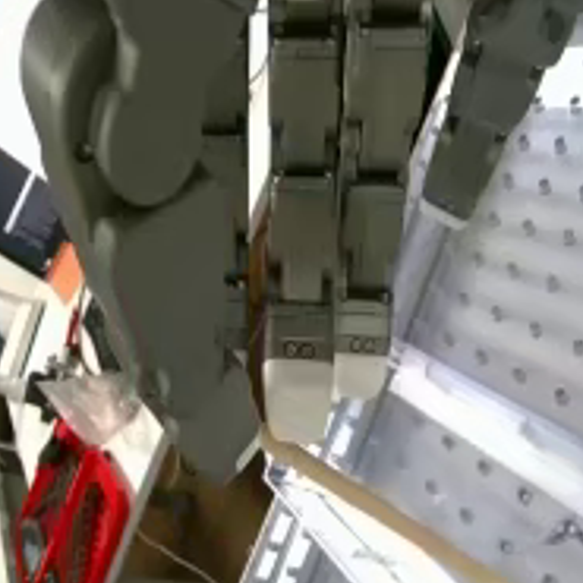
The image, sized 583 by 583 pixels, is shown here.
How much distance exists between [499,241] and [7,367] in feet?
3.66

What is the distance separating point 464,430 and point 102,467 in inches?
21.77

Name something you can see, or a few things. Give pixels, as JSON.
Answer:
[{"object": "tan chopstick", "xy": [401, 527]}]

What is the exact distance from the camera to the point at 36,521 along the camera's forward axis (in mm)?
730

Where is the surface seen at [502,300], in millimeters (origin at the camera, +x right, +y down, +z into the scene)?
(146, 5, 303)

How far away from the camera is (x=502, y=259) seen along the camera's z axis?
31.2cm

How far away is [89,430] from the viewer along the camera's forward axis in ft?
1.88

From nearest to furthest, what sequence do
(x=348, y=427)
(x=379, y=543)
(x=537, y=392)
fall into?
(x=537, y=392) → (x=379, y=543) → (x=348, y=427)

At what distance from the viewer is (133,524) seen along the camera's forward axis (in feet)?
1.98

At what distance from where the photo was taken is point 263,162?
645mm

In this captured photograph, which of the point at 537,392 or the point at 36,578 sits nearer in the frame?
the point at 537,392

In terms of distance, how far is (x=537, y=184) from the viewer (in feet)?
1.02

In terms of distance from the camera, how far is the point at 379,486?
1.040 ft

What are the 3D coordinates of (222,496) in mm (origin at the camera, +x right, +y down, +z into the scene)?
(-234, 520, 1445)

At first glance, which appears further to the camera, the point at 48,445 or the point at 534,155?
the point at 48,445

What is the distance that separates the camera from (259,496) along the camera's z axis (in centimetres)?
134.5

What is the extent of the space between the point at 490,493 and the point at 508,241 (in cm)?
13.3

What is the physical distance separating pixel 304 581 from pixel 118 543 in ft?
1.21
